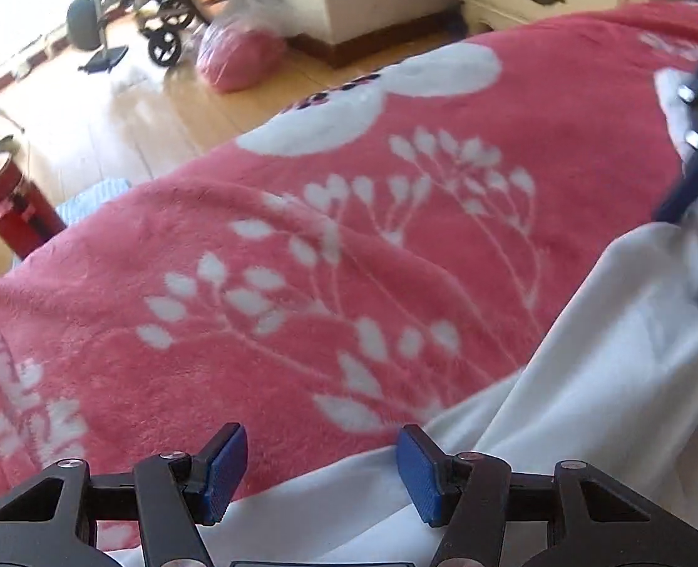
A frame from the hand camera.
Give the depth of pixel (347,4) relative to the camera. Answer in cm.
Somewhere near 112.4 centimetres.

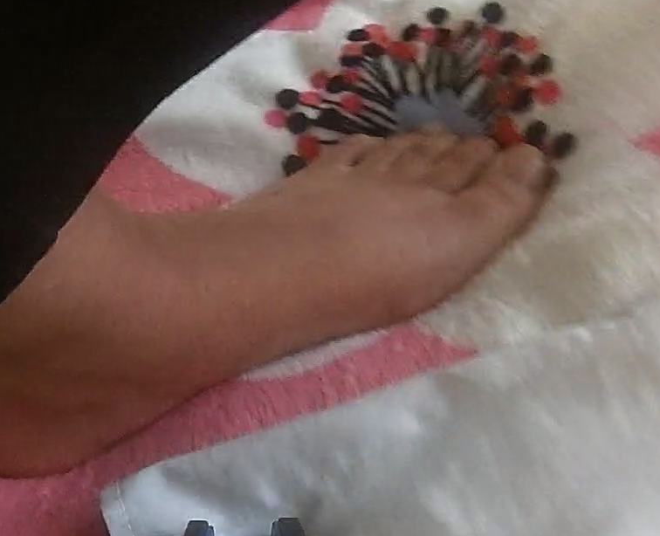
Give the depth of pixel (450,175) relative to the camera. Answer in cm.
Somewhere near 23.7 centimetres.

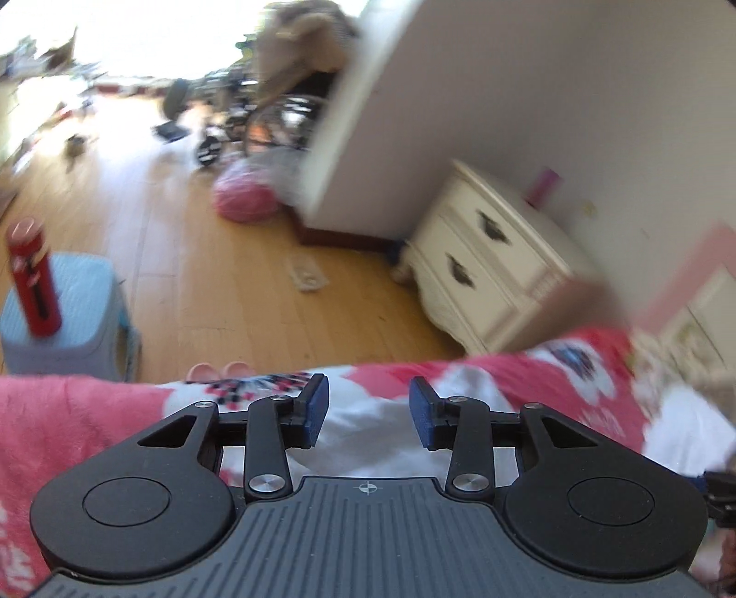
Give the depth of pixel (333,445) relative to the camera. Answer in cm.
Somewhere near 26.8 centimetres.

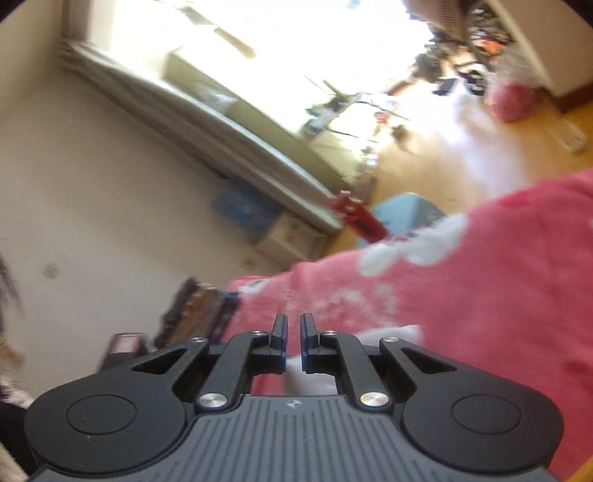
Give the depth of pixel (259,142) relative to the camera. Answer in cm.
Somewhere near 148.8 centimetres.

